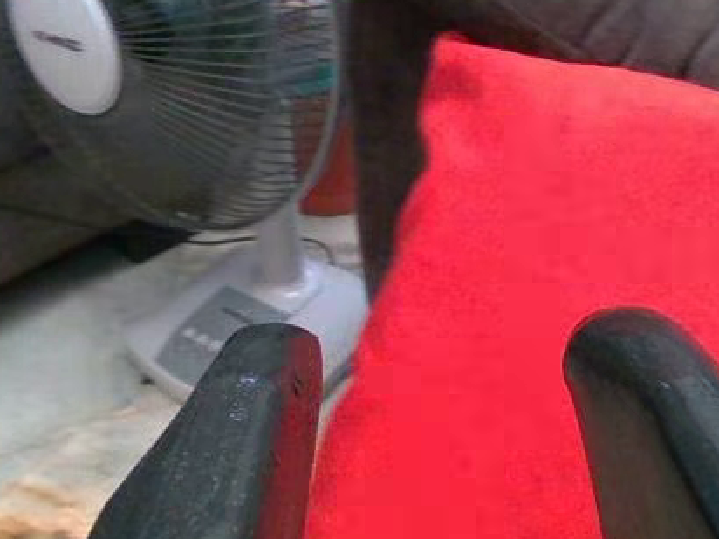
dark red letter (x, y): No dark red letter visible
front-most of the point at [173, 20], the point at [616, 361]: The point at [616, 361]
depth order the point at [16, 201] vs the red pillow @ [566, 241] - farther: The point at [16, 201]
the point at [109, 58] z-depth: 19.1 in
